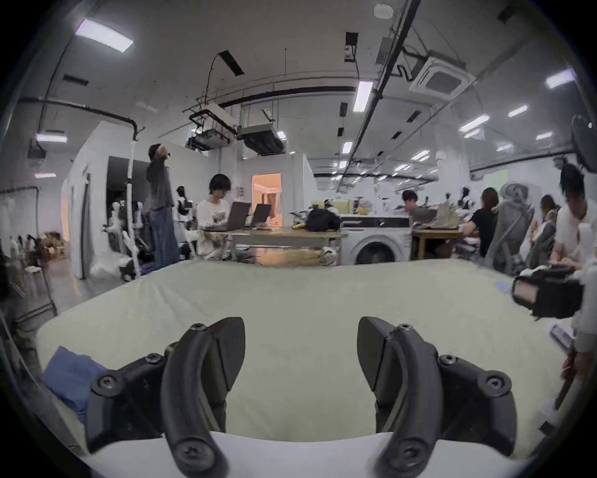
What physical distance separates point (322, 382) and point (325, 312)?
0.25 m

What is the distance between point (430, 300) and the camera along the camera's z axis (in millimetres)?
471

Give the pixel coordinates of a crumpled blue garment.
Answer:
[70,381]

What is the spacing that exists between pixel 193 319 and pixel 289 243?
3.119ft

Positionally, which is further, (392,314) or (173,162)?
(173,162)

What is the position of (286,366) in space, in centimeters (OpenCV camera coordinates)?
(-2.4, 24.9, 29.1)

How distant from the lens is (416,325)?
36.6 cm

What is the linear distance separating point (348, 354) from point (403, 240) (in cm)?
120.0

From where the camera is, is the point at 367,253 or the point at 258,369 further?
the point at 367,253

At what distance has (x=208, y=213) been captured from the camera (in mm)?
1608

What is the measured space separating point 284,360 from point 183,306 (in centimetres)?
39.4

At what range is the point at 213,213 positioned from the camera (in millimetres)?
1634

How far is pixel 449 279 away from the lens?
1.970ft

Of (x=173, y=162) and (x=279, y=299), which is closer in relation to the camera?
(x=279, y=299)

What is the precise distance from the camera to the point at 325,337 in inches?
14.88

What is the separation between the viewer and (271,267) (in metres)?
0.94

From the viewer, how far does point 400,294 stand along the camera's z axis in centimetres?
54.9

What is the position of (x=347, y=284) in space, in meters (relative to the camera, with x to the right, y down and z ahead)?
(0.196, 0.182, 0.683)
